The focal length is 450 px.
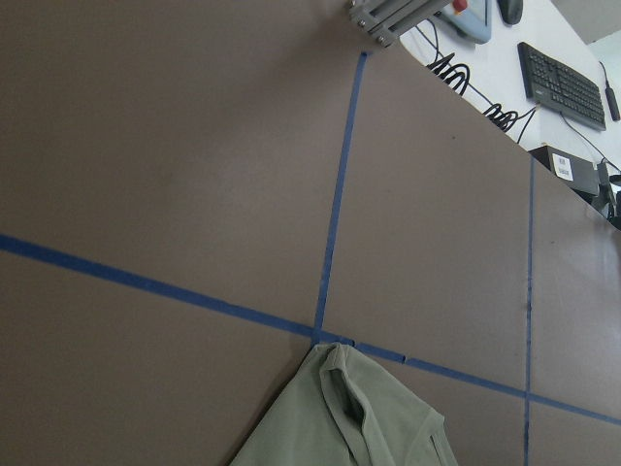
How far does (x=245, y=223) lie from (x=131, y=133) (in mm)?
119

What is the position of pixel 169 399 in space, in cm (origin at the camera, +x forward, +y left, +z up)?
(33.7, 10.6, -12.2)

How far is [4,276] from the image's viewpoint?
0.288 m

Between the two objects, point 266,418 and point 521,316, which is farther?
point 521,316

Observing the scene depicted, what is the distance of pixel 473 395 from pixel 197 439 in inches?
14.56

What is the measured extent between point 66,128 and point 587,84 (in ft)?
4.606

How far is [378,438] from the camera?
1.491 ft

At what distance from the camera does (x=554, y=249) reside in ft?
2.538

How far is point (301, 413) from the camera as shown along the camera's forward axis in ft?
1.316

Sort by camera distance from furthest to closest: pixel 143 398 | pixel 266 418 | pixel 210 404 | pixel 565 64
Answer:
1. pixel 565 64
2. pixel 266 418
3. pixel 210 404
4. pixel 143 398

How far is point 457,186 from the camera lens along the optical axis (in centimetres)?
62.5

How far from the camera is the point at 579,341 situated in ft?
2.545

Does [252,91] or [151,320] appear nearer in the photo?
[151,320]

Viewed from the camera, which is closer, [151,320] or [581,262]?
[151,320]

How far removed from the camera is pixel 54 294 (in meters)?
0.303

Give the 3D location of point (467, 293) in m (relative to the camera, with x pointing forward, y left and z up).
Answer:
(0.596, -0.206, -0.077)

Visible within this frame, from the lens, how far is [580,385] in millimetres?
751

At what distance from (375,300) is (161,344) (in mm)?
232

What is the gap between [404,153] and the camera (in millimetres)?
563

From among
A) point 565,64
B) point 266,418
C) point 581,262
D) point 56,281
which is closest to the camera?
point 56,281

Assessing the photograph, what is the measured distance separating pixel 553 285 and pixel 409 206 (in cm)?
36.7

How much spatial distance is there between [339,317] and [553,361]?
1.482 feet

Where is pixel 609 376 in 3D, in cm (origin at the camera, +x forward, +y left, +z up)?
(82.6, -55.0, -25.9)
